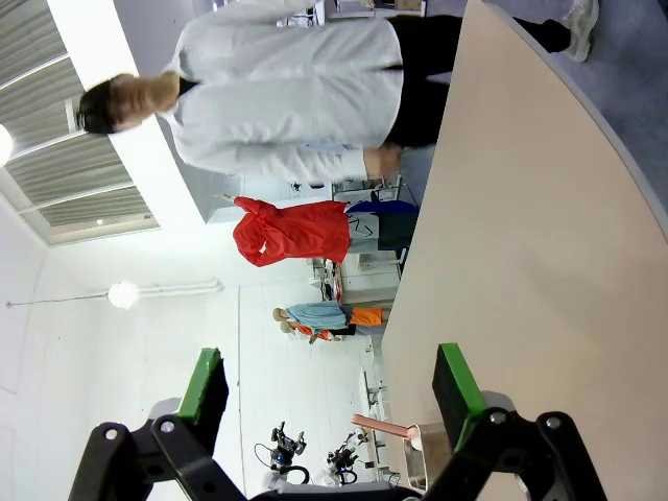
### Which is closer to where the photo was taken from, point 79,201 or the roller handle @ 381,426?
The roller handle @ 381,426

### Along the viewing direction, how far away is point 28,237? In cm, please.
About 394.9 cm

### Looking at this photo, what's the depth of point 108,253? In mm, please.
About 4756 mm

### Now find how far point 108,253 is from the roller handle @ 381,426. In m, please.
About 5.333 m

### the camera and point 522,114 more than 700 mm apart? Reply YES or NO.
NO

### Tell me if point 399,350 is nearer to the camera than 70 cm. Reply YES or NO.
NO

